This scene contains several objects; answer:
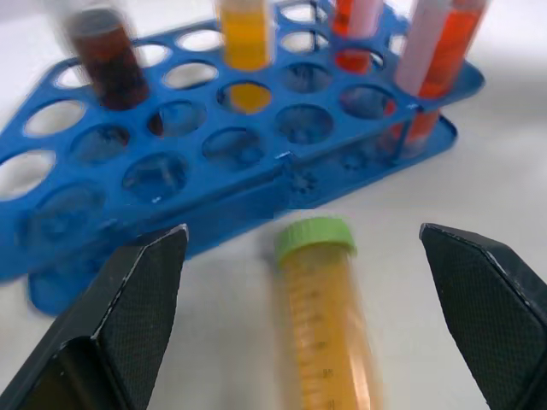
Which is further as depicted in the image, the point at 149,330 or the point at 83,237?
the point at 83,237

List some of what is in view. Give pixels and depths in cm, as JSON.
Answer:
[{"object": "loose yellow tube", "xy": [326, 321], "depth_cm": 13.7}]

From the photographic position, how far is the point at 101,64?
153 mm

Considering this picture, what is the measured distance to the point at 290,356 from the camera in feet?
0.480

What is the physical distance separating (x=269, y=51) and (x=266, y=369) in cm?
16.1

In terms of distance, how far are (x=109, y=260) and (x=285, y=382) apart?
100 mm

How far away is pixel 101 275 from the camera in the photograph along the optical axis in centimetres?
6.8

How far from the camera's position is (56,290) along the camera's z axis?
0.163m

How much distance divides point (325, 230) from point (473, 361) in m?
0.082

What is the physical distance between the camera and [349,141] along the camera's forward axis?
159 millimetres

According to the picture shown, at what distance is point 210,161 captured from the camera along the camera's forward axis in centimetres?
15.2

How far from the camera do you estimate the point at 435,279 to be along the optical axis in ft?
0.308

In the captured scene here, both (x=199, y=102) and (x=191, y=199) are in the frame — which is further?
(x=199, y=102)

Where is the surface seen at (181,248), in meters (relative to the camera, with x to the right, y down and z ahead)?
(-0.026, 0.012, 0.097)

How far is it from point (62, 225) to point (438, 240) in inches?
5.47

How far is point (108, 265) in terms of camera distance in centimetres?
7.0

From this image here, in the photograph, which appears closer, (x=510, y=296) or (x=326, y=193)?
(x=510, y=296)

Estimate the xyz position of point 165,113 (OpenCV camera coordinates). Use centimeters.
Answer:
(-5.8, -5.0, 18.1)
